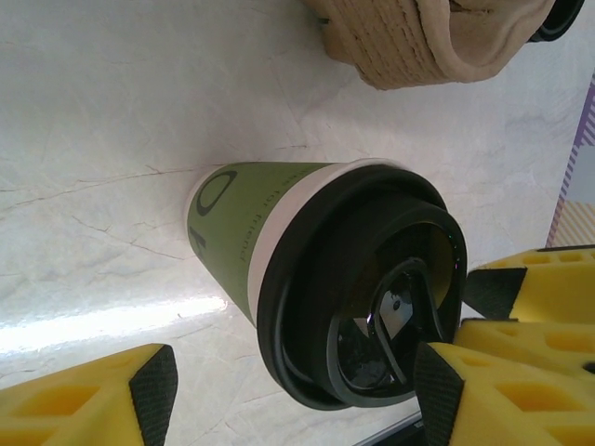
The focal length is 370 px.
Q: If the gripper moves 60 mm in the direction it points, is it still short of the beige pulp holder @ (418, 43), or not? (Y/N)
A: Y
Q: Say the move that gets the fingers lined up with the beige pulp holder @ (418, 43). Use a full sentence.
A: In the wrist camera view, aligning the jaws with the beige pulp holder @ (418, 43) takes a move of 54 mm to the right and 74 mm up.
